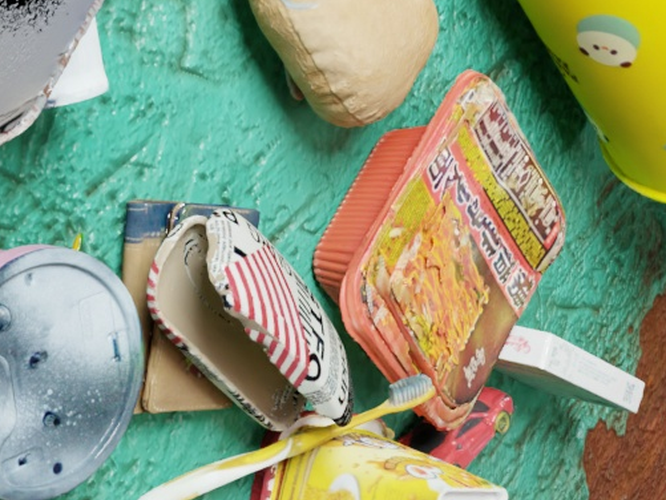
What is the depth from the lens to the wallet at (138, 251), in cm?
65.8
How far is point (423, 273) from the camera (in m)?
0.727
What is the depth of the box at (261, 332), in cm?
64.6
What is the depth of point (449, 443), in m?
0.826
